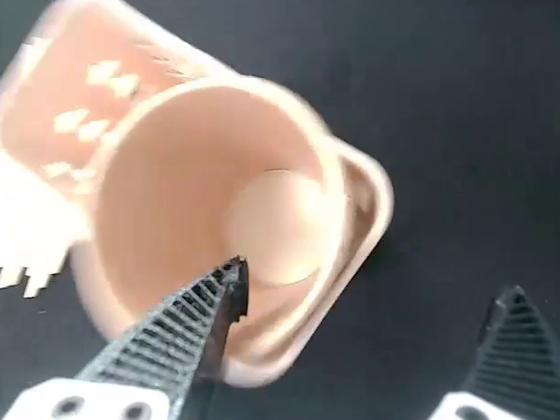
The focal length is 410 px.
### Is it the case that the point at (19, 41) is closer to the camera than the point at (437, 103)?
No

### Say how far the point at (468, 84) is from the point at (19, 41). (in mm)
Roughly 367 millimeters.

### depth of the point at (517, 24)
(in mm)
Estimated at 258 millimeters.

### How far away does the point at (468, 84) sit from the point where this was shot? (in mm)
264 millimeters or so.

### Estimate how far from the lens the point at (3, 375) is. (in mm)
The point at (3, 375) sits about 348 millimeters away.

